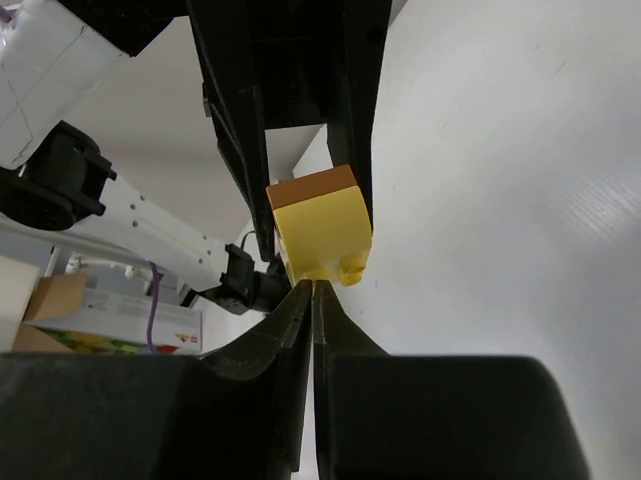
Between the surface at (316,306) and the yellow brick near (321,235), which is at greater depth?
yellow brick near (321,235)
How far off is the surface at (51,101) from the yellow brick near (321,235)? Use inches. Leave out the unit.
10.2
Of the surface at (51,101) and the surface at (485,181), which has the smaller depth?
surface at (51,101)
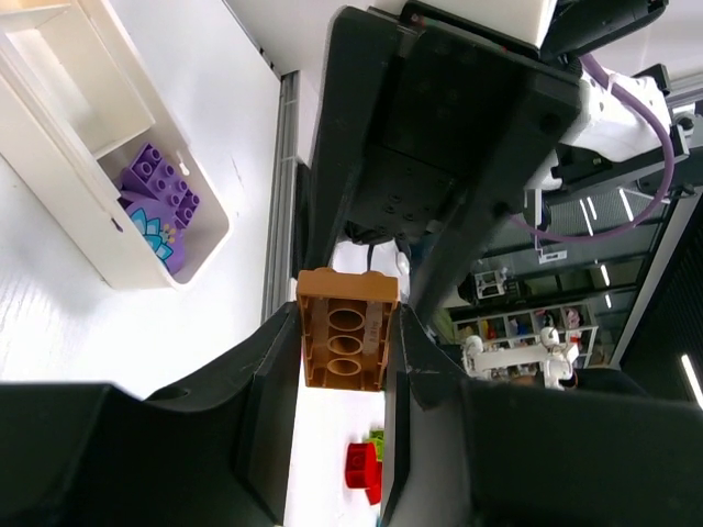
Between the surface at (647,268) and the orange brick near (346,331), which is at greater depth?
surface at (647,268)
How far off is the orange brick near (346,331) from the surface at (647,268)? Use inches. Leave out the unit.
214.4
Of the white container near (65,215) and the surface at (308,300), which has the smaller depth?
surface at (308,300)
